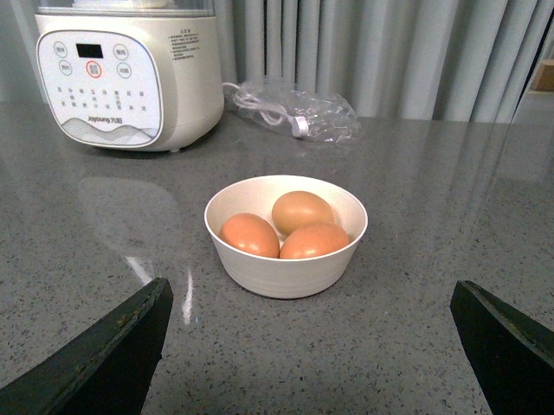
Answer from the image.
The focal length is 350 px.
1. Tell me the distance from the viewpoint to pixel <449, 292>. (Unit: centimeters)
approximately 25.0 centimeters
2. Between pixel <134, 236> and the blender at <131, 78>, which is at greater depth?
the blender at <131, 78>
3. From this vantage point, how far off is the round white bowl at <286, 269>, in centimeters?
approximately 21.0 centimeters
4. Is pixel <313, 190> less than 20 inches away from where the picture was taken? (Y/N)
Y
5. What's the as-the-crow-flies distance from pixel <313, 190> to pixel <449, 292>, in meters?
approximately 0.131 meters
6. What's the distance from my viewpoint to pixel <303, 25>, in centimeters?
approximately 58.5 centimeters
